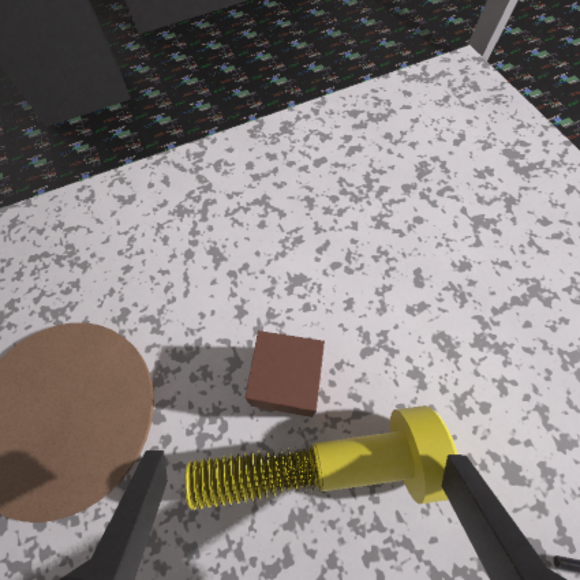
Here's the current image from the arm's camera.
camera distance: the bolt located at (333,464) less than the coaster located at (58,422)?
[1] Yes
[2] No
[1] Yes
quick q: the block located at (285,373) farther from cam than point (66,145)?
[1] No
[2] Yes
[1] No
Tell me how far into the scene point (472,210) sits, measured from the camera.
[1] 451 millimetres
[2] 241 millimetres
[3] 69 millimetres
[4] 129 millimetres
[2] 241 millimetres
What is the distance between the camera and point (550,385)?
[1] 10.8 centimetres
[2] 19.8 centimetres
[2] 19.8 centimetres
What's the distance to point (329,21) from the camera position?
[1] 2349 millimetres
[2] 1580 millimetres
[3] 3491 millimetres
[2] 1580 millimetres
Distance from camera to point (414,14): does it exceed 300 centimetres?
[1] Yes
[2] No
[2] No
